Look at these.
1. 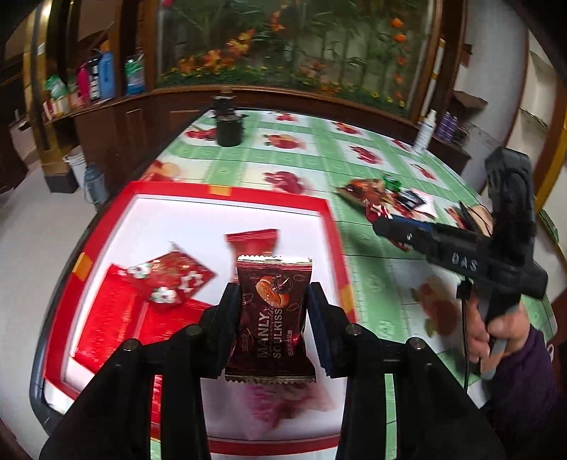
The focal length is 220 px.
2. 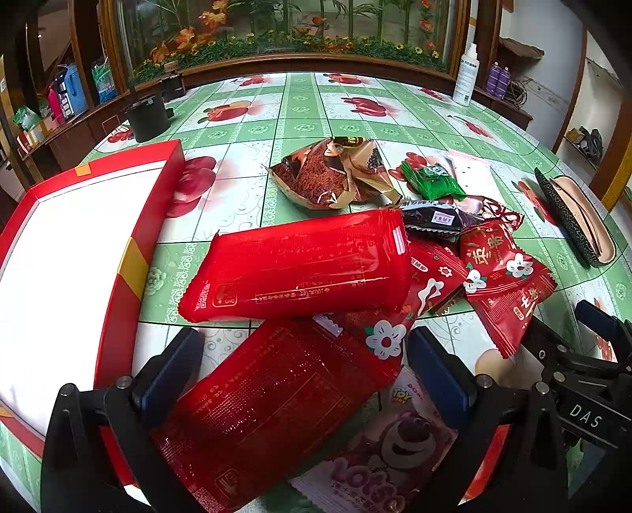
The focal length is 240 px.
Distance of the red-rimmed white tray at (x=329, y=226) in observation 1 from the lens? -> approx. 0.245 metres
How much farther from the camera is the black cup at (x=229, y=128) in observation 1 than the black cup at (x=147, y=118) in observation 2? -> 0.147 metres
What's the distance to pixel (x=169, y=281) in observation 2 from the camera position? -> approx. 0.129 metres
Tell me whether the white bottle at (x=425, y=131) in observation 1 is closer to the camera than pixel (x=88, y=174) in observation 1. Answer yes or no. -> yes
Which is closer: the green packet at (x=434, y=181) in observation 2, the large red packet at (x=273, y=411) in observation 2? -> the large red packet
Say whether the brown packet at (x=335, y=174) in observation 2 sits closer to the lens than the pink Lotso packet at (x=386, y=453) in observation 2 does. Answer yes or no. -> no
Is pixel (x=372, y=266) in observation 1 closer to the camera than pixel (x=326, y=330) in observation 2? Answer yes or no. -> no
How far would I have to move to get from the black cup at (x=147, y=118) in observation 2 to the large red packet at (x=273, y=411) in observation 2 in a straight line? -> approx. 0.354 metres
